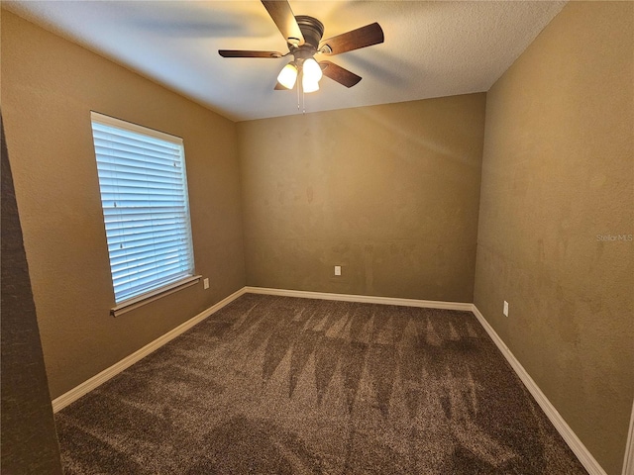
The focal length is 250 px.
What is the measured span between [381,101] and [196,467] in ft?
11.1

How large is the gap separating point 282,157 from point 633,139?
9.56 feet

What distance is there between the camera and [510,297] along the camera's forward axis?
204 centimetres

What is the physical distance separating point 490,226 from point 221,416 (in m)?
2.75

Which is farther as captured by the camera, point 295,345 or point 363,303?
point 363,303

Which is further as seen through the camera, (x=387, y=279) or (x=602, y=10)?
(x=387, y=279)

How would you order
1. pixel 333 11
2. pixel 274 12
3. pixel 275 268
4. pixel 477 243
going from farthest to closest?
pixel 275 268 > pixel 477 243 > pixel 333 11 > pixel 274 12

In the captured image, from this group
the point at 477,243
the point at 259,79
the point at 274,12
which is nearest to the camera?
the point at 274,12

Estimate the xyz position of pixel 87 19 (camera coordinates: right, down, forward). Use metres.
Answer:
(-1.37, -1.30, 1.49)

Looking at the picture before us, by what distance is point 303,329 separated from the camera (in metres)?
2.58

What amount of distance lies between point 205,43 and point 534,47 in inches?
89.4

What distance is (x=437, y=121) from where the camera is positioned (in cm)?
273

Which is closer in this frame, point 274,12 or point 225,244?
point 274,12

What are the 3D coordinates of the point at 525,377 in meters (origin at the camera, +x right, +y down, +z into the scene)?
(1.48, 0.99, 1.77)

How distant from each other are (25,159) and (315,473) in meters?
2.38

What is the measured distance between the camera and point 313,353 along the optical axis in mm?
2168

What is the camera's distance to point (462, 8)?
1462 mm

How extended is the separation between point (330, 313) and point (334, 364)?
3.05ft

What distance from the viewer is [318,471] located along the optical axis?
1233 mm

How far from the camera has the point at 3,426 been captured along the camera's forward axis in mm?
464

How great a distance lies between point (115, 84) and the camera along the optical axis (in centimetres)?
194

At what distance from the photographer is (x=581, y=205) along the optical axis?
4.32ft

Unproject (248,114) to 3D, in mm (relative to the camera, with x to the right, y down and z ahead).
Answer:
(-855, -1532, 3102)
